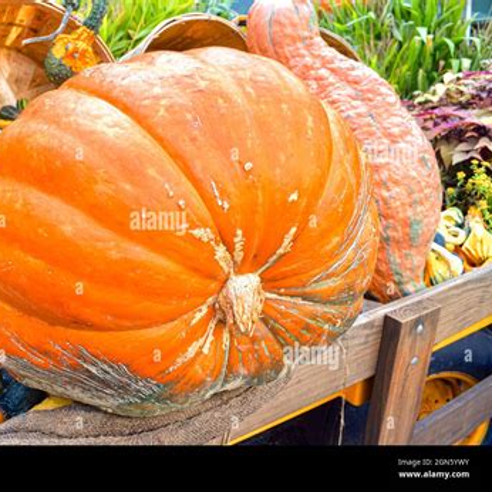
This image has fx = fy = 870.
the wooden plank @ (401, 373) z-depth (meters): 1.66
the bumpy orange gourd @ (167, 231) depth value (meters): 1.21
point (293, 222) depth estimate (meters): 1.27
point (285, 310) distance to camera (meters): 1.33
